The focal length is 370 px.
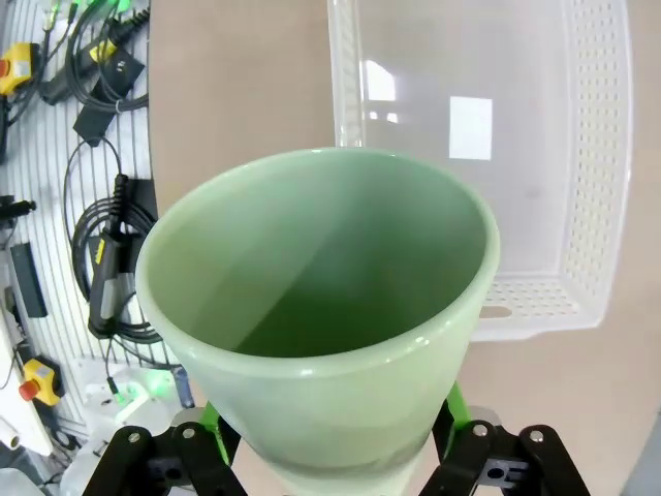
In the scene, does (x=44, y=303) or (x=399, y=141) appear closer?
(x=399, y=141)

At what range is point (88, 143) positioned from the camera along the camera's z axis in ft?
1.535

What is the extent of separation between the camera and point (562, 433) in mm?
352

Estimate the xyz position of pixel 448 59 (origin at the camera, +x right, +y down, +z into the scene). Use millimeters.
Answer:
(96, -169, 278)

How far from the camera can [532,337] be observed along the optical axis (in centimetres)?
32.9

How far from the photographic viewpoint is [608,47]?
18.5 cm

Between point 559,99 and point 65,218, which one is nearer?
point 559,99

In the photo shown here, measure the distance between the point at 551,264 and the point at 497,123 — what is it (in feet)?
0.451

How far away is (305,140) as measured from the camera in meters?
0.310

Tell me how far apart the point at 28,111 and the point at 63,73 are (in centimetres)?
14.9

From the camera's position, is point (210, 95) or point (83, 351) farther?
point (83, 351)

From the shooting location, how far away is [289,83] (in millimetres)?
299

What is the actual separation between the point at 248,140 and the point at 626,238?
375 mm

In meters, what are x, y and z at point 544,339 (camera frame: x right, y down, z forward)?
(0.208, 0.079, 0.328)

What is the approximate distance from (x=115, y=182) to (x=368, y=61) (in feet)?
1.228

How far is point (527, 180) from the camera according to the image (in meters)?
0.294

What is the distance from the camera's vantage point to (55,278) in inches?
21.66

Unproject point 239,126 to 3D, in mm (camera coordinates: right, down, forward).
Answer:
(-86, -118, 313)

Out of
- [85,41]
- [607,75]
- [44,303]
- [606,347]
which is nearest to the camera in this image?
[607,75]

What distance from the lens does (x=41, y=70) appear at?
41.6 cm

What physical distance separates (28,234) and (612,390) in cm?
94.3

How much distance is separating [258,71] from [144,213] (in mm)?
288

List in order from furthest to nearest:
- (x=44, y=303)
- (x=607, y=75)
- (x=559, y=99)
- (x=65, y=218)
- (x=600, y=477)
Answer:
1. (x=44, y=303)
2. (x=65, y=218)
3. (x=600, y=477)
4. (x=559, y=99)
5. (x=607, y=75)
